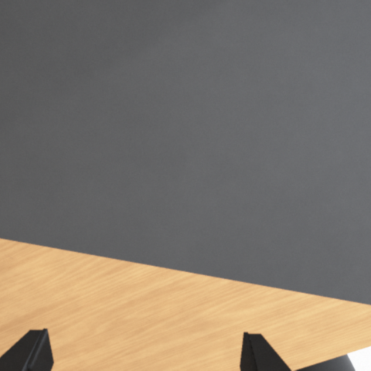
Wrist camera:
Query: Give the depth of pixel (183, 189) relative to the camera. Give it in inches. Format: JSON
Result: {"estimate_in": 8.3}
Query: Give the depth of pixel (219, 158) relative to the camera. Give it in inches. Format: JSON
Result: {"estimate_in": 8.0}
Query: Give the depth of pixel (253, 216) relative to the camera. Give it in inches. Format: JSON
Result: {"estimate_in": 8.6}
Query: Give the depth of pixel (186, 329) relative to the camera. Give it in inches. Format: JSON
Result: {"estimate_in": 10.0}
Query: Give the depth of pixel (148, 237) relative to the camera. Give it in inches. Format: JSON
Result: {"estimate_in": 8.8}
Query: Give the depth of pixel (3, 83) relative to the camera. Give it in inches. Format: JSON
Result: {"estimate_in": 7.4}
